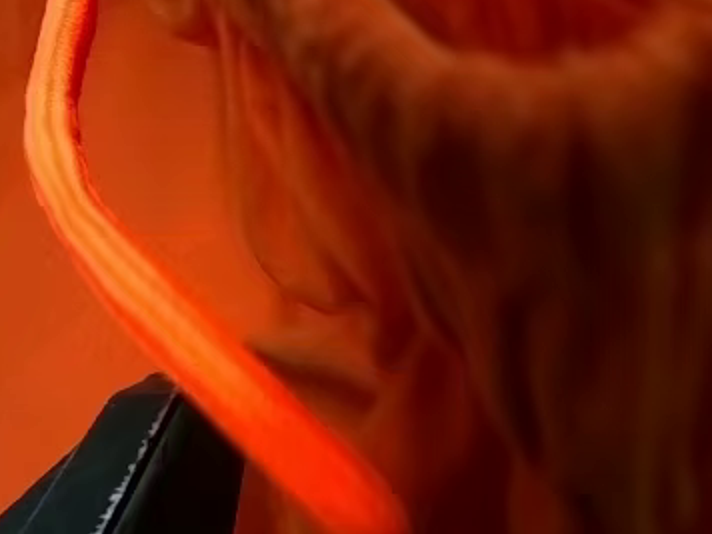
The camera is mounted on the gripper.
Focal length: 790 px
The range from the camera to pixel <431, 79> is 10.0 cm.
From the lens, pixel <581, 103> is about 9.9 cm away.
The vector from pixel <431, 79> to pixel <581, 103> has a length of 1.9 cm.
